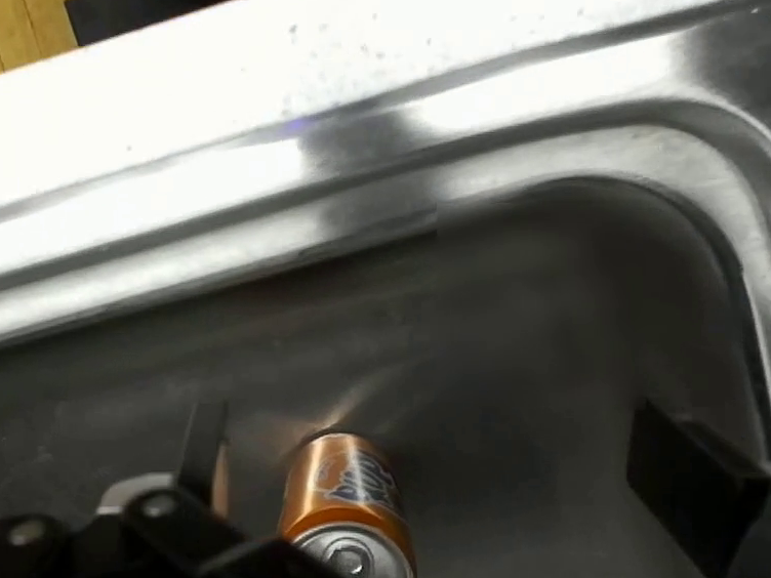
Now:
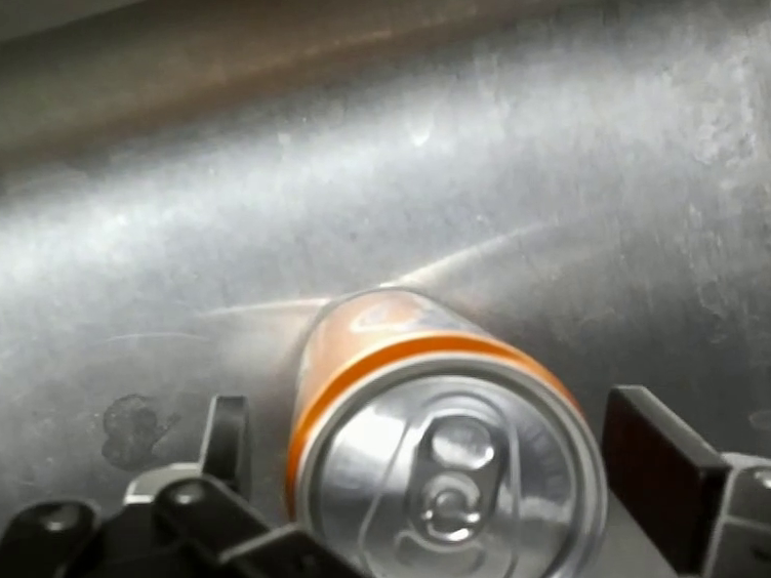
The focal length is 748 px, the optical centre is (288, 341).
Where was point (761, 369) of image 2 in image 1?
[563, 477]
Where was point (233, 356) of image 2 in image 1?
[247, 468]
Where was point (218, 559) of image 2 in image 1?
on the gripper
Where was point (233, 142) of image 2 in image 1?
[246, 347]
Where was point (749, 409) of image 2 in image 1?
[557, 500]
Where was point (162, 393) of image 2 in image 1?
hidden
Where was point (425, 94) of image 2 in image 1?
[359, 320]
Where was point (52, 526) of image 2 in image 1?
on the gripper
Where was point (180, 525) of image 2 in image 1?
on the gripper
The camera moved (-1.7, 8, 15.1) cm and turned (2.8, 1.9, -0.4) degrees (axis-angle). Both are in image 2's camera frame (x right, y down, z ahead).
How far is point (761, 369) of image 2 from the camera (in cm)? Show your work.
In image 1: (563, 477)
Lens distortion: small
Without the rotation = (563, 477) rotated by (-2.8, -1.9, 0.4) degrees = (537, 515)
Disparity in x = 537 − 761 = -224 px
Pixels from centre = 537 − 288 = 249 px
Depth = (focal length × move right − pixels from centre × move ahead) / disparity = (748 × (-1.7) − 249 × 15.1) / (-224) = (-1271.6 − 3759.9) / (-224) = -5031.5 / (-224) = 22.5 cm
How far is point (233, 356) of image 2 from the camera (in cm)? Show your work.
In image 1: (247, 468)
Lens distortion: small
Without the rotation = (247, 468) rotated by (-2.8, -1.9, 0.4) degrees = (221, 506)
Disparity in y = 506 − 356 = 150 px
Pixels from centre = 506 − 341 = 165 px
Depth = (focal length × move down − pixels from centre × move ahead) / disparity = (748 × 8 − 165 × 15.1) / 150 = (5984 − 2491.5) / 150 = 3492.5 / 150 = 23.3 cm
